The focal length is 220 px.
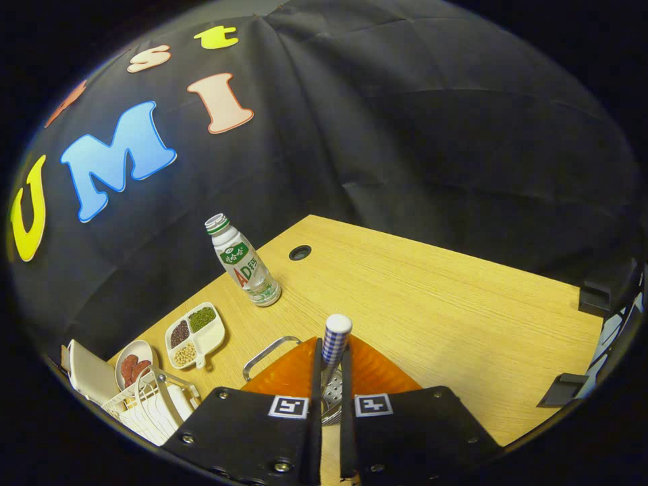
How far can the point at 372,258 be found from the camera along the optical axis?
0.412 m

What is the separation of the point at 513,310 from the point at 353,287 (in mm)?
255

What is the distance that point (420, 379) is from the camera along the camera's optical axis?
0.580 ft

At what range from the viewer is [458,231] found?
646 mm

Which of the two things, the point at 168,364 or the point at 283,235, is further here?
the point at 283,235

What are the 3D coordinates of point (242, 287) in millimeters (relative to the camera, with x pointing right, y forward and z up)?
(-136, 344, -84)

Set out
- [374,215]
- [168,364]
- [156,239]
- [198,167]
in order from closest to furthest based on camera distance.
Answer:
[168,364] → [156,239] → [198,167] → [374,215]

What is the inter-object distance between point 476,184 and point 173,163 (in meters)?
0.894

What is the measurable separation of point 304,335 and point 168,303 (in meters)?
0.507

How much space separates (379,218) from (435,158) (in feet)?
1.129

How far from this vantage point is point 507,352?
0.152 meters

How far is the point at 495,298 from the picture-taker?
0.748 feet

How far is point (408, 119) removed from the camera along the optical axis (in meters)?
0.538

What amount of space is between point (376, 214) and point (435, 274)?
21.18 inches

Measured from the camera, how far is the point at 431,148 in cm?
55.1

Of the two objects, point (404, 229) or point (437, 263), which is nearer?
point (437, 263)

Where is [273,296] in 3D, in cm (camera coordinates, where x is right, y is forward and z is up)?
(-8.8, 36.5, -10.5)

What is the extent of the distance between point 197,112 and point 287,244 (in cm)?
59.4

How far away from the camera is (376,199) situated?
785mm

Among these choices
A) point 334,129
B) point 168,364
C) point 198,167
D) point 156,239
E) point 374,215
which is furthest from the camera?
point 374,215

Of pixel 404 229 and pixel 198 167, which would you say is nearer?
pixel 198 167

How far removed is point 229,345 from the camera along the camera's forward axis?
306 mm

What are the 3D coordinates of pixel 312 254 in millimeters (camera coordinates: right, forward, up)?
(-27, 492, -30)
